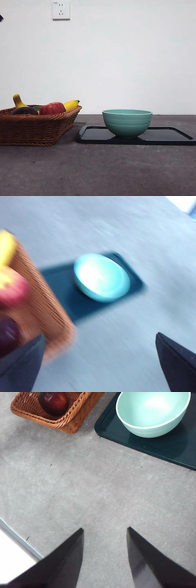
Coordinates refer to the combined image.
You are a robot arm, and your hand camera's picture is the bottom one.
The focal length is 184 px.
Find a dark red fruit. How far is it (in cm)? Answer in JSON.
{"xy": [54, 401], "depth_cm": 40.8}
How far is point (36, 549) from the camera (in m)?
0.333
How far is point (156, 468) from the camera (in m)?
0.320
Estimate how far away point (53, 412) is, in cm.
42.9
